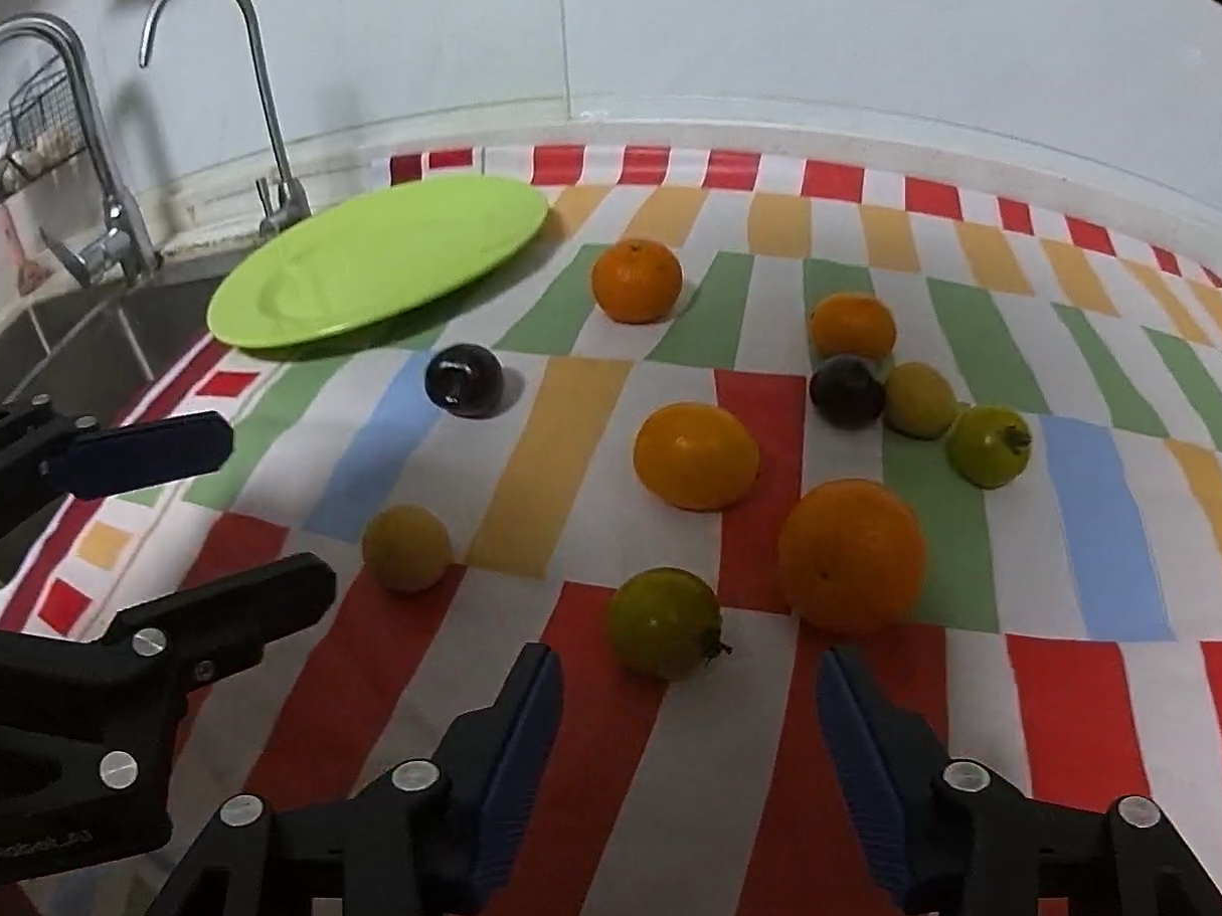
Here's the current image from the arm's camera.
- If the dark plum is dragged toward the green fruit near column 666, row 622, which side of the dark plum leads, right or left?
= right
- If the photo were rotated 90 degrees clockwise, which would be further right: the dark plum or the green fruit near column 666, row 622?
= the dark plum
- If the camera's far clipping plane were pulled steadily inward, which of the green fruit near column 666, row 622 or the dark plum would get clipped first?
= the dark plum
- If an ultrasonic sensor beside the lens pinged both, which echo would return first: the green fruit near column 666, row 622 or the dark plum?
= the green fruit
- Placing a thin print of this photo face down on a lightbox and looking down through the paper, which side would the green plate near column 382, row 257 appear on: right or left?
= right
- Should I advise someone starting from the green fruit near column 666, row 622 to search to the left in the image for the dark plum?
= yes
